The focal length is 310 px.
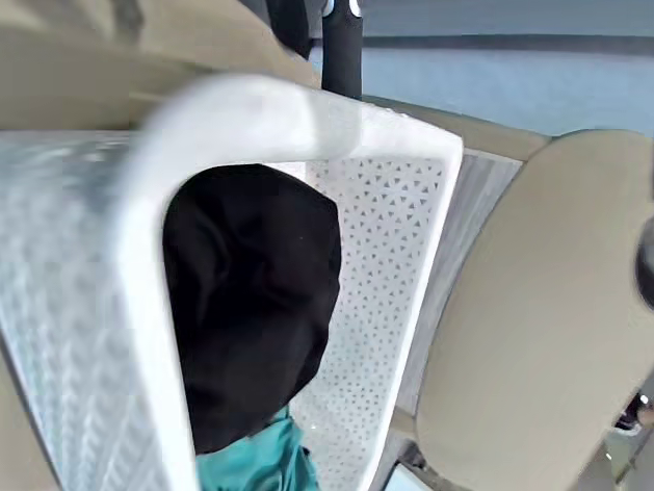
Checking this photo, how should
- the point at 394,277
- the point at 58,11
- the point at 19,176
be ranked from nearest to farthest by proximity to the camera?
1. the point at 19,176
2. the point at 58,11
3. the point at 394,277

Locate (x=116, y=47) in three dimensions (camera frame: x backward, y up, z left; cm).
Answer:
(-14.4, 8.8, 9.3)

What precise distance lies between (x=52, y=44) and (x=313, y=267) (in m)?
0.14

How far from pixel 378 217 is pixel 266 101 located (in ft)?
0.64

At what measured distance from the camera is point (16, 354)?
0.330 feet

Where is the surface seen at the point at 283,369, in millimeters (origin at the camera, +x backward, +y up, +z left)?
(-159, -63, 22)

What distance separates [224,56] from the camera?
0.428 feet

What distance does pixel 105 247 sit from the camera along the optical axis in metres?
0.07

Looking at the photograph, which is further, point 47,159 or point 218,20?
point 218,20

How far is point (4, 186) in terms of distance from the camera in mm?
76

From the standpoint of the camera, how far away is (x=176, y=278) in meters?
0.13

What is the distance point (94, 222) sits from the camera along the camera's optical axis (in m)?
0.07

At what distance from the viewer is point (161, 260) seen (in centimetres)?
7.3

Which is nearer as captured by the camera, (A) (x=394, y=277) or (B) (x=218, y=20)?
(B) (x=218, y=20)

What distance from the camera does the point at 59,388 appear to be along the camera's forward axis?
3.63 inches

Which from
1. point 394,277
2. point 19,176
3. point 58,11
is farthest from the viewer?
point 394,277

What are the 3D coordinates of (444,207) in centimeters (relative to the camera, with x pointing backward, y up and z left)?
(-24.5, 3.0, -9.3)

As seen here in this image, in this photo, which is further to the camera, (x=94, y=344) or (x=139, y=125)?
(x=139, y=125)

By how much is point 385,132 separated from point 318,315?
99 millimetres

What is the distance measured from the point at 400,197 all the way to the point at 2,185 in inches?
8.93

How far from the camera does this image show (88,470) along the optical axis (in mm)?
99

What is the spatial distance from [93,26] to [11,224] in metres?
0.10

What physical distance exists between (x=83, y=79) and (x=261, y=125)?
10.6 centimetres
